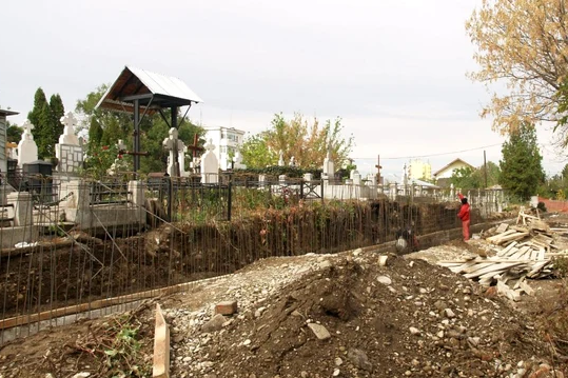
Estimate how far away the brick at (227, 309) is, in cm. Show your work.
Edge pixels: (214, 308), (237, 308)
Real size ≈ 26.4 cm
Size in the image = 237 − 214 = 23 px
Focal length ≈ 530 px
Distance = focal length × real size / size in the image = 530 × 26.4 / 23 = 608.3 cm
